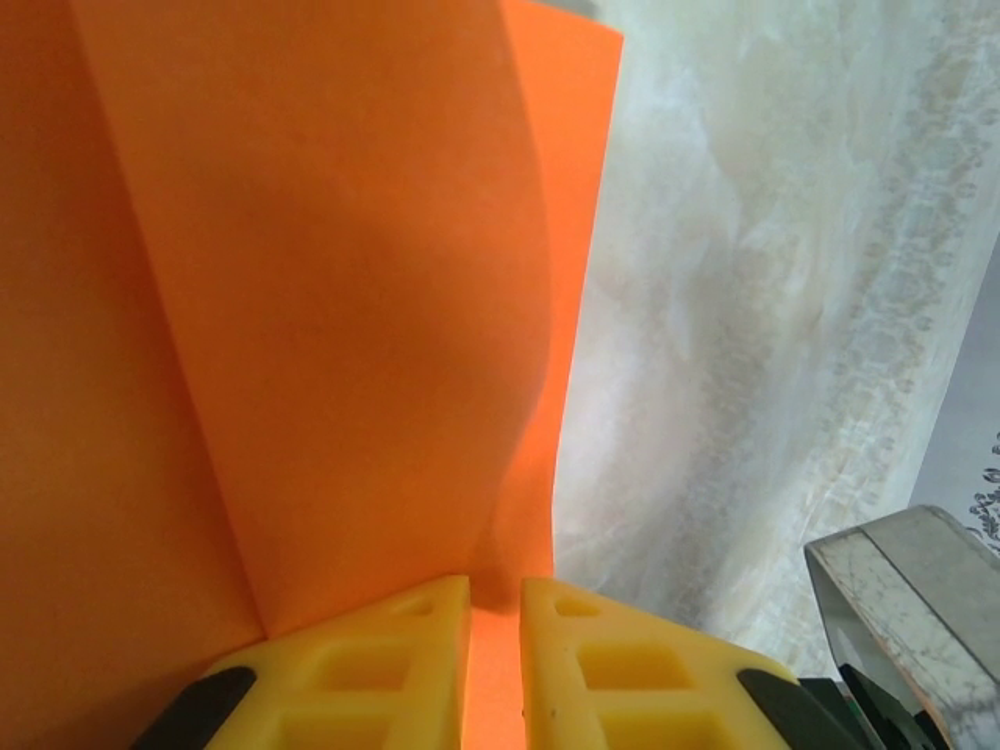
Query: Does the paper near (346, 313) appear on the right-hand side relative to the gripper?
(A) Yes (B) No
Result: (B)
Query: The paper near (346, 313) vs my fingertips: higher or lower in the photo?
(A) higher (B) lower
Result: (A)
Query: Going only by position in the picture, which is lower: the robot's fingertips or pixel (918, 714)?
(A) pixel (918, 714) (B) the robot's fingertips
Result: (A)
